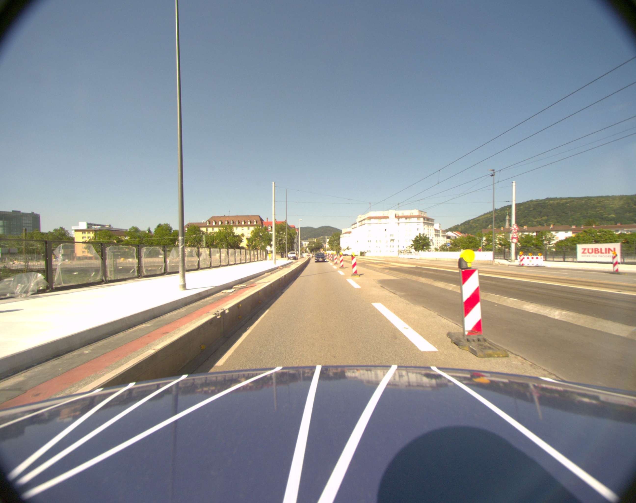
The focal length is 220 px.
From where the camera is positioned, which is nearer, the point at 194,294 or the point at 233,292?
the point at 194,294

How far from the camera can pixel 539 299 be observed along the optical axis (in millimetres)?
6381

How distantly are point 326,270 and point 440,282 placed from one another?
1123 cm

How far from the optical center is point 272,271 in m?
20.8

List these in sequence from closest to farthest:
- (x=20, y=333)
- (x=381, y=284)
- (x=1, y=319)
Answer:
(x=20, y=333)
(x=1, y=319)
(x=381, y=284)

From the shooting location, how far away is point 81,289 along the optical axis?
9090mm

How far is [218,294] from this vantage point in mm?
9665

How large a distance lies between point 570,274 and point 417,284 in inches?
517

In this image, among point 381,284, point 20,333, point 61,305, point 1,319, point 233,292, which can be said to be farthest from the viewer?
point 381,284

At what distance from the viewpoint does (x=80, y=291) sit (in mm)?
8717

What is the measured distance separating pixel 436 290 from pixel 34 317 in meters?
11.9

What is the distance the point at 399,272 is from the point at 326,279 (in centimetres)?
522

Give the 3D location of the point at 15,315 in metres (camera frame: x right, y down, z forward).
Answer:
(-7.57, 1.53, 5.57)

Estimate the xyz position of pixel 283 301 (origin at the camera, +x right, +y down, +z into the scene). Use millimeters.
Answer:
(-1243, 1642, 7649)

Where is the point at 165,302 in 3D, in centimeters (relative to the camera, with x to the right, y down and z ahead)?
(-492, 155, 714)

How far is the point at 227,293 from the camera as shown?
10086 millimetres

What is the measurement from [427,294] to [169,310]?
334 inches

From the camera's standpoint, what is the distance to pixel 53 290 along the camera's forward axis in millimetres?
8048

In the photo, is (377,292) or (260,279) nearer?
(377,292)

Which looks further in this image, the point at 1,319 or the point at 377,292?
the point at 377,292

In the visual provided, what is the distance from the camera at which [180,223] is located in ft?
27.6

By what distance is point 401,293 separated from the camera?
27.5 ft

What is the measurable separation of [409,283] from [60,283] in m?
14.2
